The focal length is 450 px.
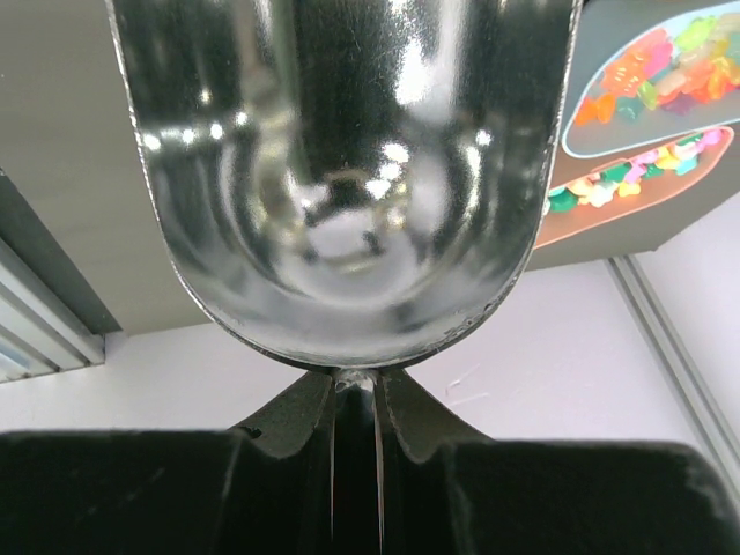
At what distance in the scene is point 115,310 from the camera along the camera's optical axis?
406 millimetres

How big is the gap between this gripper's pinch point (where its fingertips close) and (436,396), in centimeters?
43.1

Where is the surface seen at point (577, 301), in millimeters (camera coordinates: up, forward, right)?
(-29, 659, 303)

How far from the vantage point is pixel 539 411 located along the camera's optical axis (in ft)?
1.875

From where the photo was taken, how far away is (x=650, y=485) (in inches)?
1.25

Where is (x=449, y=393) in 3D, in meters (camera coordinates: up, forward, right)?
(-0.138, 0.558, 0.098)

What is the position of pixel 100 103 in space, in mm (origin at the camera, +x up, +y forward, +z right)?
(87, 219, -132)

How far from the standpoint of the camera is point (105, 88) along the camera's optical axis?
0.213m

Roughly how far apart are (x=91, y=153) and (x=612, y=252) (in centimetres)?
61.8

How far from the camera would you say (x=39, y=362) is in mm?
458

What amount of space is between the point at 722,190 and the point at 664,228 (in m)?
0.079

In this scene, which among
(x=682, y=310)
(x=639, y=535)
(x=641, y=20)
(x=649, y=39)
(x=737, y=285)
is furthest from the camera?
(x=682, y=310)

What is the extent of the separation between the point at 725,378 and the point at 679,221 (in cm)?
21.8

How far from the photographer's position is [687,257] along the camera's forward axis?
619mm

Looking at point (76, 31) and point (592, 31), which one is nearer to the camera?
point (76, 31)

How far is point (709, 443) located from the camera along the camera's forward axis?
0.588 m

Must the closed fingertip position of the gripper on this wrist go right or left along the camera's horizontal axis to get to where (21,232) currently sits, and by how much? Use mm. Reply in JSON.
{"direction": "left", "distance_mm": 231}

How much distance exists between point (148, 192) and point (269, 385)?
29.7 cm

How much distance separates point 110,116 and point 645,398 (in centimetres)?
67.8

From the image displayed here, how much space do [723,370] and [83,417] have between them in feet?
2.560

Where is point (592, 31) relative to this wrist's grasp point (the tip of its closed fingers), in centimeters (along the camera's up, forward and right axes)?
(14.7, 7.9, 11.7)

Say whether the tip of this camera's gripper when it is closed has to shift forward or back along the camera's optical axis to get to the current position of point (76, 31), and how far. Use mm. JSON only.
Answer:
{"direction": "forward", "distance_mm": 38}

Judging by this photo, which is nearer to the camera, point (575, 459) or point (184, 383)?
point (575, 459)

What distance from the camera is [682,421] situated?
0.603 metres

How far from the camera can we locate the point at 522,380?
58.6cm

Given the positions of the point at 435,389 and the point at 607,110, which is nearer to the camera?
the point at 607,110

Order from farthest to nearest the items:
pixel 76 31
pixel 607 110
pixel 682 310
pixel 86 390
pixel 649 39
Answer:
pixel 682 310, pixel 86 390, pixel 607 110, pixel 649 39, pixel 76 31
